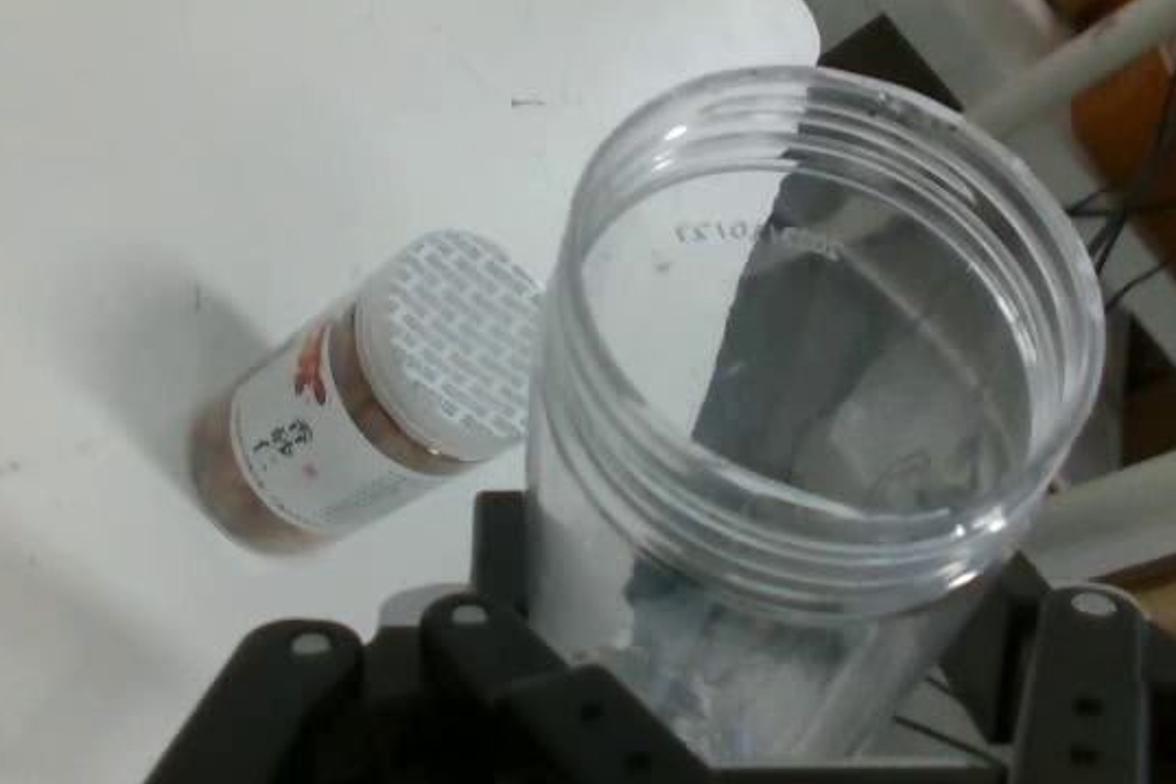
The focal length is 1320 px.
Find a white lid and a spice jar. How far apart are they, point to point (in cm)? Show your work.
White lid: pixel (451, 313), depth ≈ 36.5 cm
Spice jar: pixel (403, 389), depth ≈ 34.8 cm
Offset in the image plane ≈ 2.4 cm
Depth offset = 36.5 - 34.8 = 1.7 cm
Total distance = √(offset in the image plane² + depth offset²) = √(2.4² + 1.7²) = 2.9 cm
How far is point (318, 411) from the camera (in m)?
0.37
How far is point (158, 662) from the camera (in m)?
0.40
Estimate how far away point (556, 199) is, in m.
0.59
